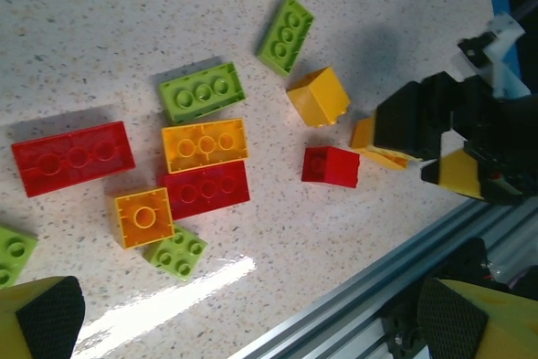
**Turning the image 90 degrees clockwise, in which half would the long red brick at (73, 157) land, bottom or top?**
top

**When the orange brick at (205, 144) is spotted after the long red brick at (73, 157) during a straight side-to-side glance across the photo, toward which side, right or left, is the glance moving?**
right

**If I tell someone to run a cable straight from the camera to one object, which needs less cable, the metal rail at (364, 312) or the long red brick at (73, 157)?**
the long red brick

**Would the metal rail at (364, 312) survive a crop that discards everything to the right of the gripper?**
no

**Using top-left origin pixel coordinates, which of the long red brick at (73, 157) or the metal rail at (364, 312) has the minimum vertical coordinate?**
the long red brick

**Adding atmospheric haze in post, where far objects fade toward gray, which of the long red brick at (73, 157) or the metal rail at (364, 312) would keep more of its original color?**
the long red brick

